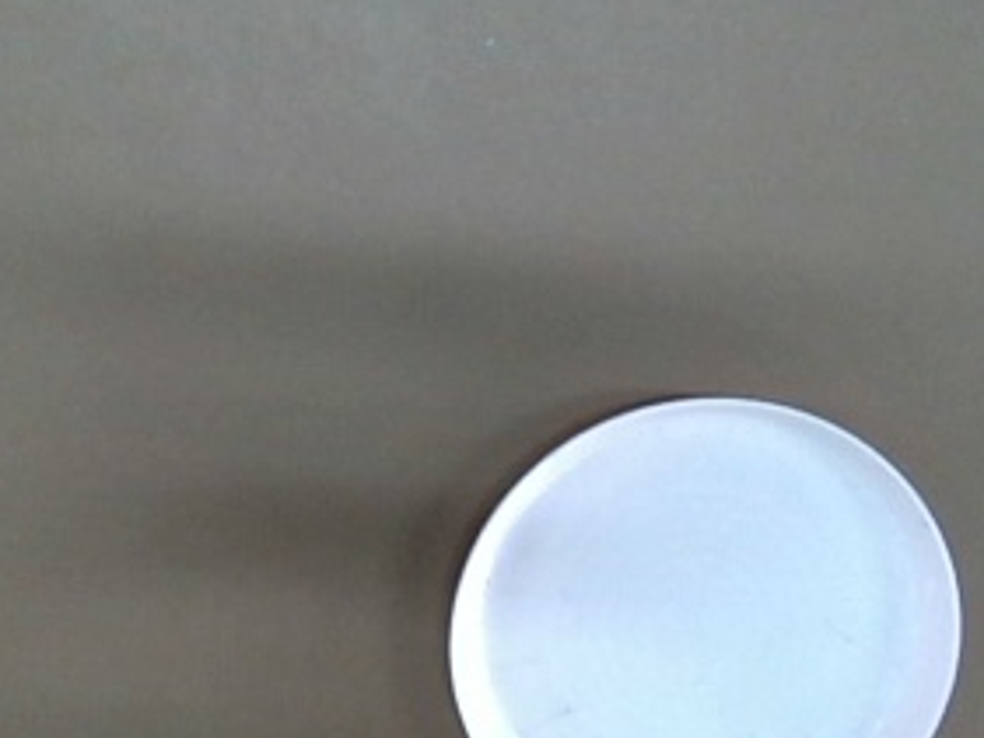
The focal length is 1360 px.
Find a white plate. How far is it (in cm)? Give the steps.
Location: (709, 606)
Endpoints: (453, 634), (957, 634)
Size in the image = 957 − 453 = 504 px
Real size ≈ 18.6 cm
Distance = focal length × real size / size in the image = 1360 × 18.6 / 504 = 50.2 cm
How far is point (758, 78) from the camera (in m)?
0.473
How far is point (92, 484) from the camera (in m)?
0.506
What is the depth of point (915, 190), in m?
0.480
